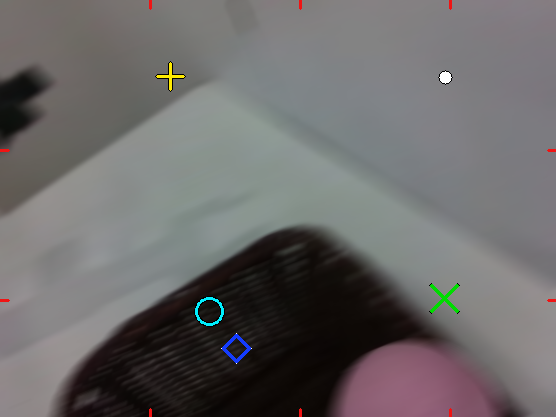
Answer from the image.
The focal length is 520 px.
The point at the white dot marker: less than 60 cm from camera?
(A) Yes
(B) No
A
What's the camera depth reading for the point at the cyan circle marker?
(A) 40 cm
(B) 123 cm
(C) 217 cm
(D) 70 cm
A
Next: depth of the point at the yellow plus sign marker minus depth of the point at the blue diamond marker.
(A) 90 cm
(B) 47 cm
B
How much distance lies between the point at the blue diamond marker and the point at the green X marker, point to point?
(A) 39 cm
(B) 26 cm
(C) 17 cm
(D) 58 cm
C
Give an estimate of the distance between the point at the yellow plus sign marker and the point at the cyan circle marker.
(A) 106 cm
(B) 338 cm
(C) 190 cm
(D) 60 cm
D
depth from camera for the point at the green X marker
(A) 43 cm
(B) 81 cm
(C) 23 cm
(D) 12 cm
A
